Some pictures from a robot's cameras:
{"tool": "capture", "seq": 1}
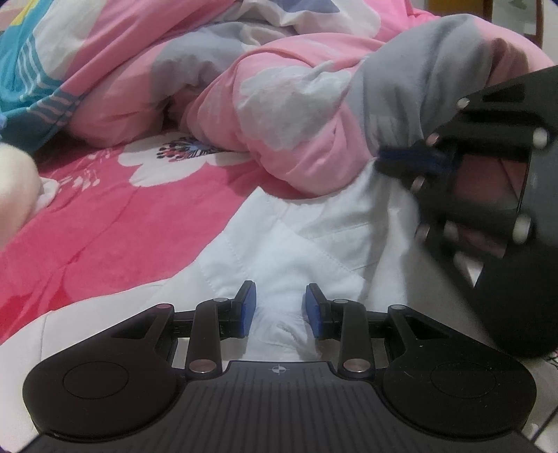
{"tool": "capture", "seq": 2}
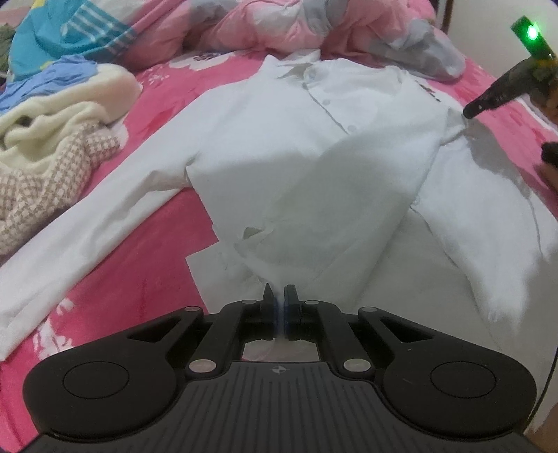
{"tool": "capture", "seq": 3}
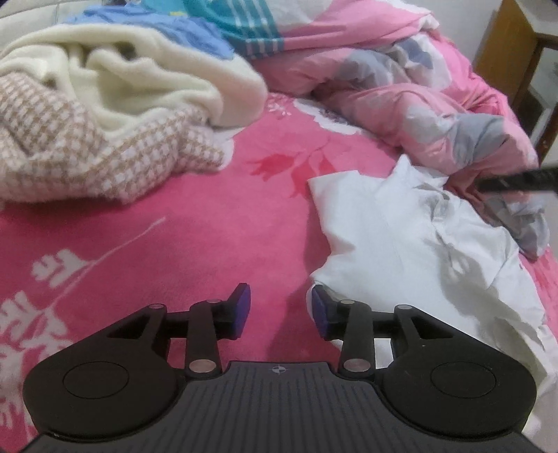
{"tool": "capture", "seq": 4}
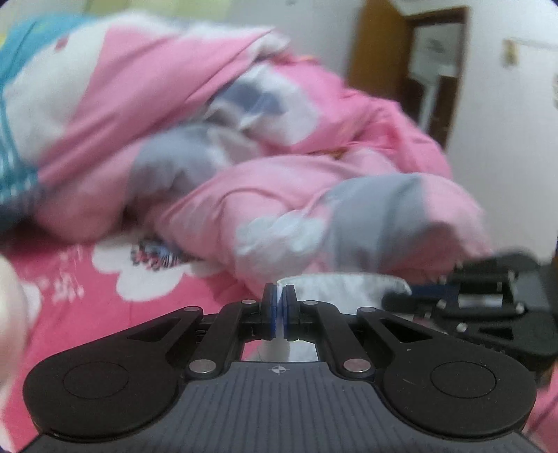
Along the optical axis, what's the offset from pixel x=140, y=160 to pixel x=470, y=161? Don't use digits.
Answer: one hundred four centimetres
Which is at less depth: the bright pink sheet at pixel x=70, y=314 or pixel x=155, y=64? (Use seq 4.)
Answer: the bright pink sheet at pixel x=70, y=314
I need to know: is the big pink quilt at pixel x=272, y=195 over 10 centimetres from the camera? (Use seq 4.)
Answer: yes
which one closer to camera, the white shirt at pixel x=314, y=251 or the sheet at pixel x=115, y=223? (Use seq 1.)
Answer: the white shirt
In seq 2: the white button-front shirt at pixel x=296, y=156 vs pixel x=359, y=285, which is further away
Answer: the white button-front shirt at pixel x=296, y=156
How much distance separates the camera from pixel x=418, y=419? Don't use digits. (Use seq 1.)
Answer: four centimetres
